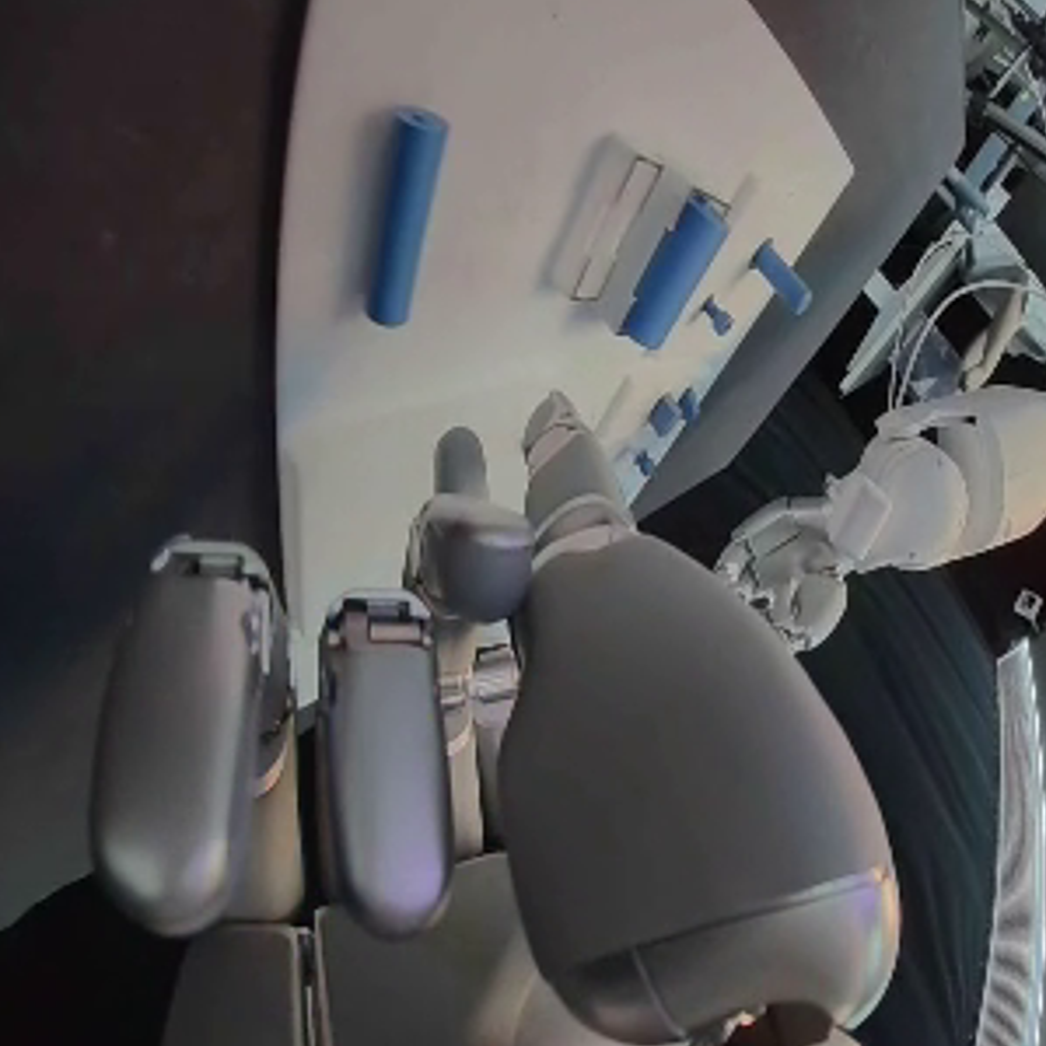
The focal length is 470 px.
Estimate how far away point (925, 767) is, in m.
1.335
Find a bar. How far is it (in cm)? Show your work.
Location: (400, 211)
Edge pixels: (389, 328), (423, 110)
Size in pixels = √((423 − 389)² + (328 − 110)²) = 221 px
Actual size ≈ 5.1 cm
Depth = focal length × actual size ÷ size in pixels = 470 × 5.1 ÷ 221 = 10.8 cm
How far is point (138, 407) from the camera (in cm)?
10.1
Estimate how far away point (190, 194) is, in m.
0.078
